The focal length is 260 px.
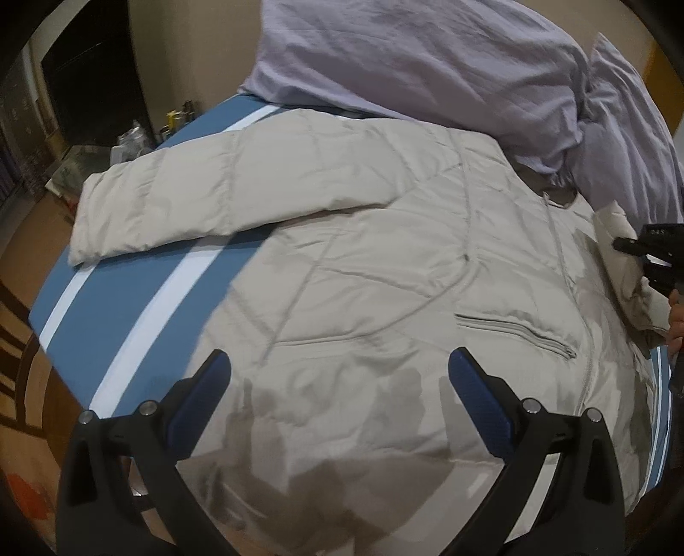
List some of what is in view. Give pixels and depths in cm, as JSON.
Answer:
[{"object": "bed", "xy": [128, 299], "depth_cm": 18.2}]

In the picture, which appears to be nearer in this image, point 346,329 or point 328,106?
point 346,329

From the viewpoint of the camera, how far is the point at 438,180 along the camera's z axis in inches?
10.51

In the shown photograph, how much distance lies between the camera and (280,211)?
206 mm

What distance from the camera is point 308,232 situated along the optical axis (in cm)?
21.0

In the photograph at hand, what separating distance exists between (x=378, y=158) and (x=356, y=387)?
21.3 cm

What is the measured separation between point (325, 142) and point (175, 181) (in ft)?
0.54

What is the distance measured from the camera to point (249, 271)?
0.18 metres

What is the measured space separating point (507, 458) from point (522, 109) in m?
0.46

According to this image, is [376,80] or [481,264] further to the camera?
[376,80]

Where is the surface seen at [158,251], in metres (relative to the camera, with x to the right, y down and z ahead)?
(-0.176, -0.028, 0.210)

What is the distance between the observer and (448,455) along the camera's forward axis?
115mm

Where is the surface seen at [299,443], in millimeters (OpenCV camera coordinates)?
(-23, 91, 126)

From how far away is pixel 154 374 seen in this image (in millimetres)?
156

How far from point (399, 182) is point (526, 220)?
178 mm

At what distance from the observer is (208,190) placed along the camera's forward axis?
0.726 feet

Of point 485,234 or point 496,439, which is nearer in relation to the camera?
point 496,439

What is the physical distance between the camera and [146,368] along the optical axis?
0.513ft
